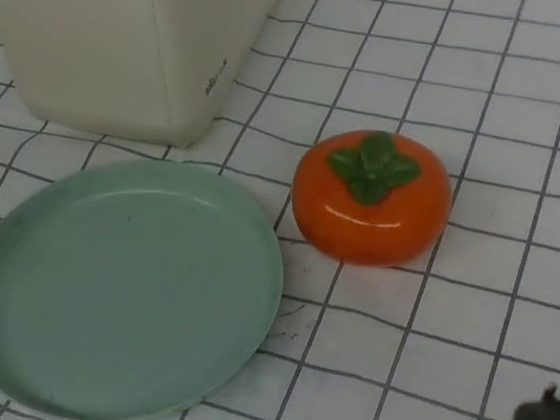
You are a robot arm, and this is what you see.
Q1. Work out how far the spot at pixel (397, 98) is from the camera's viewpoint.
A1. 65.3 centimeters.

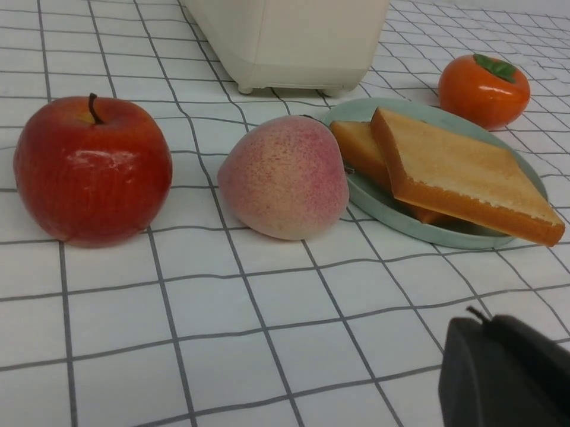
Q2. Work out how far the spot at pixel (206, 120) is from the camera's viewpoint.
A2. 41.6 centimeters.

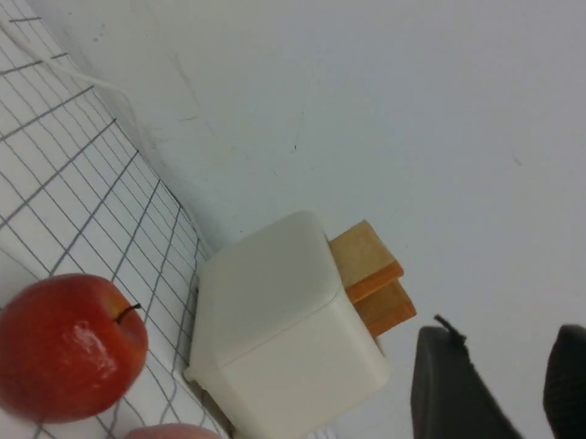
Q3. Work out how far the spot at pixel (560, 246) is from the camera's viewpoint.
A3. 82.9 centimeters.

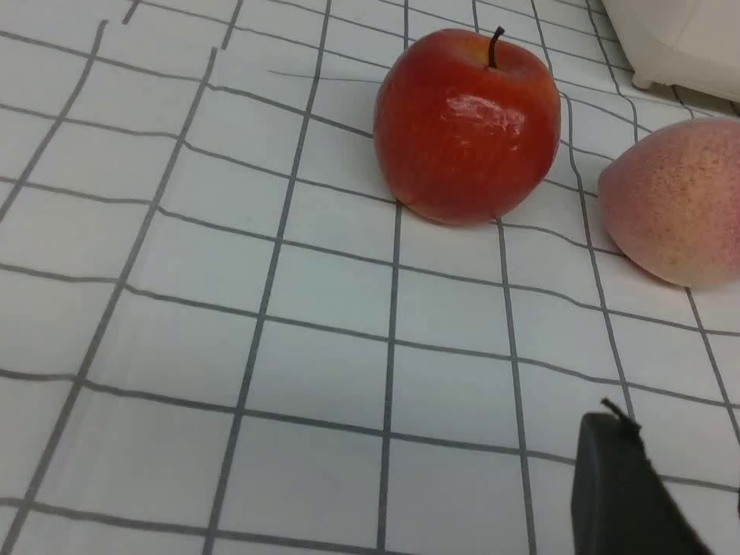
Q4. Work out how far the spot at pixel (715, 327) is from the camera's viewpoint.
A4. 30.3 centimeters.

